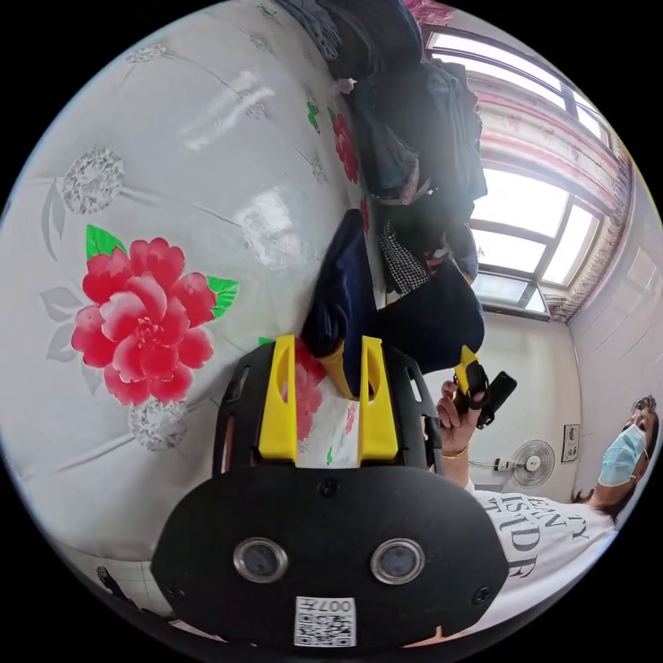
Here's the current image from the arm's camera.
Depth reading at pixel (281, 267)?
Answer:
169mm
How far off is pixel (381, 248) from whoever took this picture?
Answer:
629mm
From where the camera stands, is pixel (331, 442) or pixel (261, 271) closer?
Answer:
pixel (261, 271)
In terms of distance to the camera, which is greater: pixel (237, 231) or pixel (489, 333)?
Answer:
pixel (489, 333)
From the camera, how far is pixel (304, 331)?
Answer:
217mm
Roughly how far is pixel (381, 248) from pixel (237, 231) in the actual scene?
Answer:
610mm
